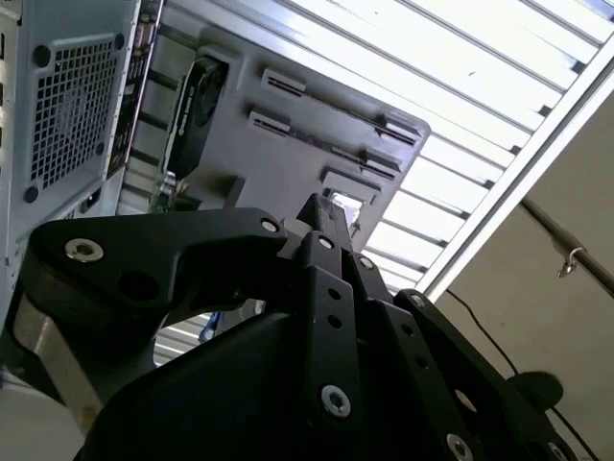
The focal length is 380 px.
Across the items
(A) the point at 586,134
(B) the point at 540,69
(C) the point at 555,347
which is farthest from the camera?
(C) the point at 555,347

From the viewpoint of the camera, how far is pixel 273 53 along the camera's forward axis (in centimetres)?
31.6

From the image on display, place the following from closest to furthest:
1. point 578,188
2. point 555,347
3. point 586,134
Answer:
1. point 586,134
2. point 578,188
3. point 555,347

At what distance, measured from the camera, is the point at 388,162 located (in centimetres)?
35.8

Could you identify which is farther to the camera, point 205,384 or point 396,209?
point 396,209

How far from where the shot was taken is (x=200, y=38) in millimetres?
314

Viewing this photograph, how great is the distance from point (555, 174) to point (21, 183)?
4.739ft

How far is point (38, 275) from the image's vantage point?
0.218ft

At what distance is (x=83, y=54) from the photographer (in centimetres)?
21.7

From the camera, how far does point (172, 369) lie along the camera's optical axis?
6.3 cm

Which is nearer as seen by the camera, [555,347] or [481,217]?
[481,217]

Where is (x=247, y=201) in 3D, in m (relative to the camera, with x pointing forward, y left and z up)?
(0.386, 0.059, 0.029)

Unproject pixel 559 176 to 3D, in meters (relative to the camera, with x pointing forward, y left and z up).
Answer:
(1.253, -0.846, 0.178)

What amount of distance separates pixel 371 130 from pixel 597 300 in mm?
1687

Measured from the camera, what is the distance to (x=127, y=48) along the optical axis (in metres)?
0.267

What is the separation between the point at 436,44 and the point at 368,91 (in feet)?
0.216

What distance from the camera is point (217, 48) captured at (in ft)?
1.008

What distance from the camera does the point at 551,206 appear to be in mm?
1310

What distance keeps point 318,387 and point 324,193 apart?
32.3 centimetres

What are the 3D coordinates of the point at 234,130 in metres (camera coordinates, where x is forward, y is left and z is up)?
(0.348, 0.065, 0.091)

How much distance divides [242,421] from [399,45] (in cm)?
32.9

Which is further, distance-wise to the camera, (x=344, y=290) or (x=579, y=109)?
(x=579, y=109)

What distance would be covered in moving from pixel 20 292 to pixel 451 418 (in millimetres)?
85
